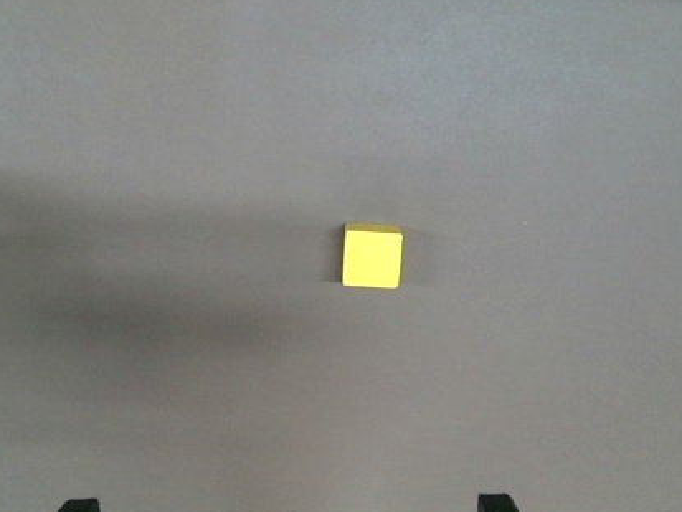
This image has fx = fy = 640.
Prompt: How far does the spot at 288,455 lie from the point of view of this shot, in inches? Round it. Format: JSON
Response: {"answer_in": 25}

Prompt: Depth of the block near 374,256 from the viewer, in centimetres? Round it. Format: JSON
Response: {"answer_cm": 56}

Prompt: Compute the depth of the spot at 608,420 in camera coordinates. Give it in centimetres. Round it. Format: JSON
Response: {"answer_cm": 63}

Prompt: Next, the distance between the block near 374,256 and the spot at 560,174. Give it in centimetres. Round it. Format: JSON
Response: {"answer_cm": 19}

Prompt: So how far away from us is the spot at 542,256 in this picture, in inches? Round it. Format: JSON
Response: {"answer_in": 24}

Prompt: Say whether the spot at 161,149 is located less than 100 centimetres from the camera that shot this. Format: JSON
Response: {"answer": true}

